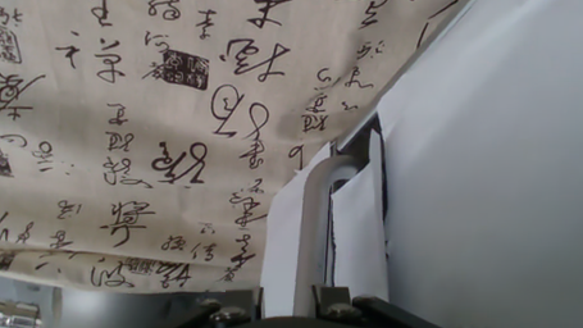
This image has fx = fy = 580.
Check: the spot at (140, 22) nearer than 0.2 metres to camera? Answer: no
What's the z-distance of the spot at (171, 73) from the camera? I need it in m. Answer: 0.371 metres
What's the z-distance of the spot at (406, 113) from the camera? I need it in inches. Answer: 11.1 inches
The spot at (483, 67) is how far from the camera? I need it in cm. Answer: 23.2 centimetres
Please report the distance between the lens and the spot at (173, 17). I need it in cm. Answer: 33.4 centimetres
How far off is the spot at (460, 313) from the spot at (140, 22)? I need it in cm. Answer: 24.1 centimetres
